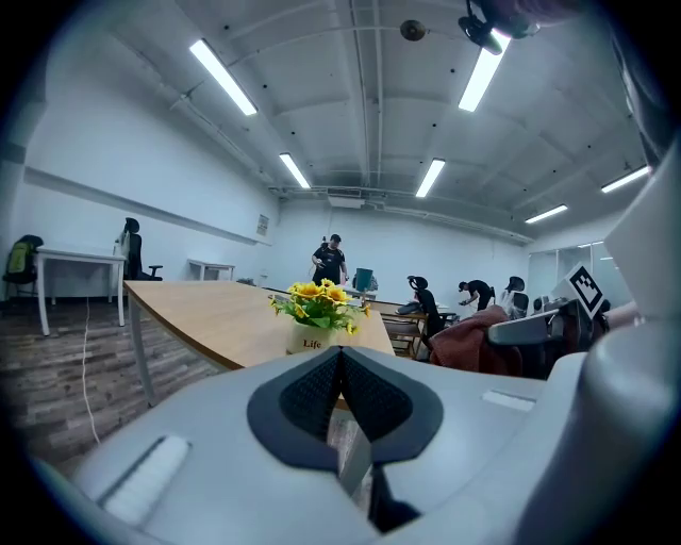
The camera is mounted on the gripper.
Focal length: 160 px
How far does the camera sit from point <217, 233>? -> 9.8 ft
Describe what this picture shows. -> A wide-angle view from a gripper shows a white-walled room with a wooden table, a pot of yellow flowers, desks, chairs and people in dark clothes in the background.
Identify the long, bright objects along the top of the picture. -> Ceiling lights
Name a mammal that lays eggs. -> The platypus
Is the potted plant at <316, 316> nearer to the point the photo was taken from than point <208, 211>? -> Yes
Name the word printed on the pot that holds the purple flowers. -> The flowers are yellow, not purple, and the pot says "Life".
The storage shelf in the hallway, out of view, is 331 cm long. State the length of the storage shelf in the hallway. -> The storage shelf in the hallway is 331 cm long.
